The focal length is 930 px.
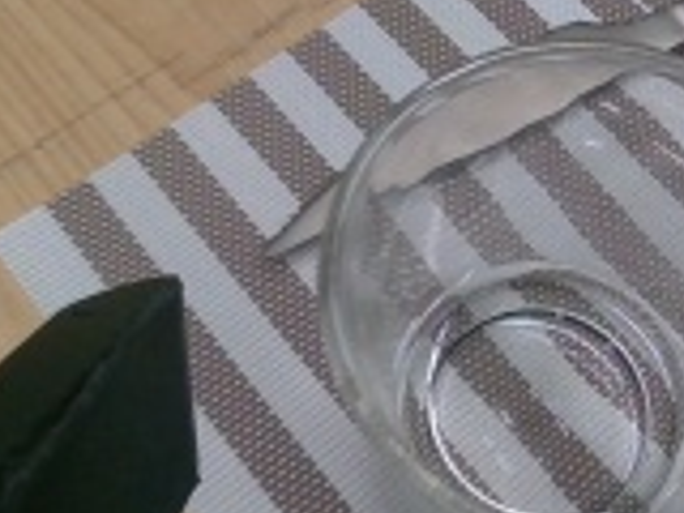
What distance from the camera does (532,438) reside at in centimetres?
19.2

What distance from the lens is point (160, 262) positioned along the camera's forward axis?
0.21 metres

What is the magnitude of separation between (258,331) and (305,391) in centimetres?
1.7

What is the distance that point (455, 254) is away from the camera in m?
0.21

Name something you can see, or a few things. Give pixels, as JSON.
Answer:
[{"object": "clear glass", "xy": [600, 331]}]

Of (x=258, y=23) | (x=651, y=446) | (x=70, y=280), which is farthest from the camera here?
(x=258, y=23)

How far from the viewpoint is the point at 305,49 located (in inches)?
9.26

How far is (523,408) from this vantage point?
19.5 centimetres

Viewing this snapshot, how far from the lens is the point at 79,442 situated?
0.08 meters

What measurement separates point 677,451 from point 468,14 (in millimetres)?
120

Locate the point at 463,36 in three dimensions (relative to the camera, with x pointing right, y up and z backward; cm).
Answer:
(3.1, 5.6, -23.4)

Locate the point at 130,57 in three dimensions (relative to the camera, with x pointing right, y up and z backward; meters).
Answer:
(-0.051, 0.049, -0.238)

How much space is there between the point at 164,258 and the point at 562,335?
0.09m

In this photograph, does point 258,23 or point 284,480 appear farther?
point 258,23

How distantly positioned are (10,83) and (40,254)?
47mm

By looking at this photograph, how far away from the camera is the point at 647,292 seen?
19.9 centimetres

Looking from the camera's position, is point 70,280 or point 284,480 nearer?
point 284,480

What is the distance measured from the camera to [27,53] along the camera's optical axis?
24.0 centimetres
